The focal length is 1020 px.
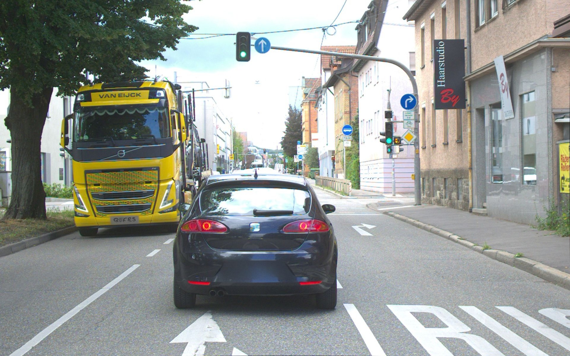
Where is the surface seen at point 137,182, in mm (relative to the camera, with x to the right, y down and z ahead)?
(-3433, 190, 23943)

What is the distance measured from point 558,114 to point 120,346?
14618 mm

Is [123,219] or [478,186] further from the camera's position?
[478,186]

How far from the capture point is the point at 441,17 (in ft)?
117

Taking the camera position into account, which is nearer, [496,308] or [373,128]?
[496,308]

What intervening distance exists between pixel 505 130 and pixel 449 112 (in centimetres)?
741

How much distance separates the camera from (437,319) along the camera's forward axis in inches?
410

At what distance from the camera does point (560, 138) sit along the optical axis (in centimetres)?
2120

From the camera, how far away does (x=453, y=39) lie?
33750 millimetres

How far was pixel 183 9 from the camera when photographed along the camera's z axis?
28983mm

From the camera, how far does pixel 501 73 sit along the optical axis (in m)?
26.2

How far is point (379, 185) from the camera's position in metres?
58.6

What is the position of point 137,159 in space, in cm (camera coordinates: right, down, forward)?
(-344, -34, 2393)

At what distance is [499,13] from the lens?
26.8 metres

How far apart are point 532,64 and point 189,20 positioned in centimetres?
1110

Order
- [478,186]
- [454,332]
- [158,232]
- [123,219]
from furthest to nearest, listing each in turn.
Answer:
[478,186]
[158,232]
[123,219]
[454,332]

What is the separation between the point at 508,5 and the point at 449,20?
343 inches

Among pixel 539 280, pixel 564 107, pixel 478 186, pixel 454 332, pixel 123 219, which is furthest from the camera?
pixel 478 186

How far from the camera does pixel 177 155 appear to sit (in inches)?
946

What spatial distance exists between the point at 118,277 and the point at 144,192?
9181mm

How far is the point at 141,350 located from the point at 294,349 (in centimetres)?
129

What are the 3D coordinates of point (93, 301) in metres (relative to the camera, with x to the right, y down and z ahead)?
(-2.23, 1.49, 11.98)

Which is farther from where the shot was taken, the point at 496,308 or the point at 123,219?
the point at 123,219
